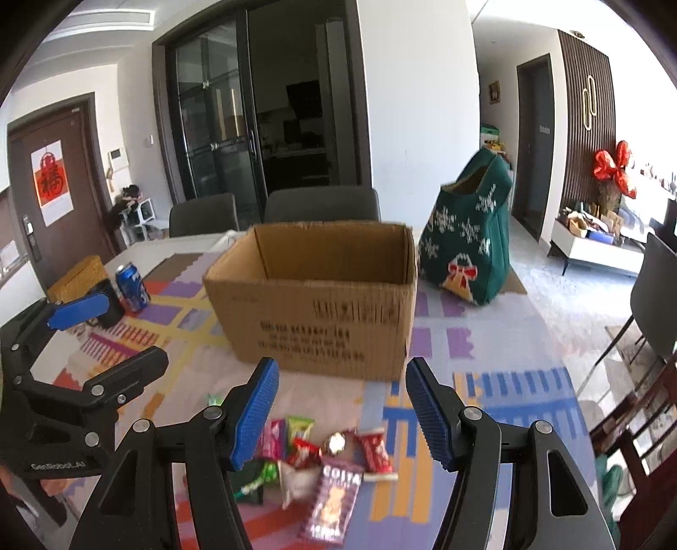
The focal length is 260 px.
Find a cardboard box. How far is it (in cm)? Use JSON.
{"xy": [320, 298], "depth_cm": 23.4}
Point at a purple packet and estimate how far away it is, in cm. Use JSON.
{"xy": [339, 484], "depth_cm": 18.4}
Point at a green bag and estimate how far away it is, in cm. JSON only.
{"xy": [464, 254], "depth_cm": 36.4}
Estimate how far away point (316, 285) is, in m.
0.227
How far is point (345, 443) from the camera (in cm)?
23.6
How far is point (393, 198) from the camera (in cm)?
133.9
